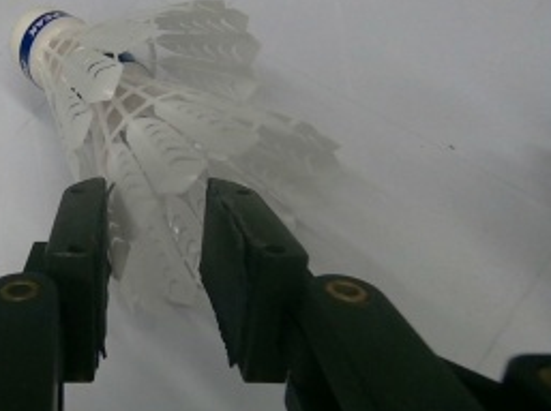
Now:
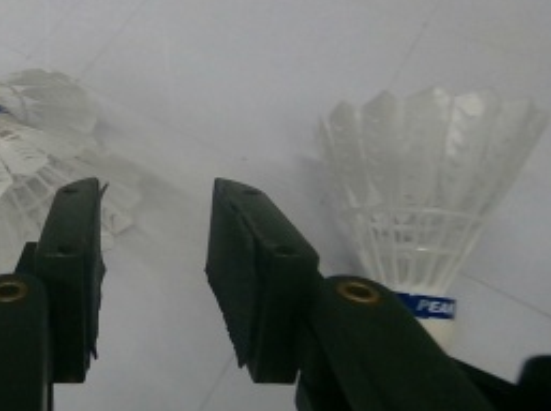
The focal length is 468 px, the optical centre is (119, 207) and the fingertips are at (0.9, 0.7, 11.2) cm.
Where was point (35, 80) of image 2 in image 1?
[186, 21]
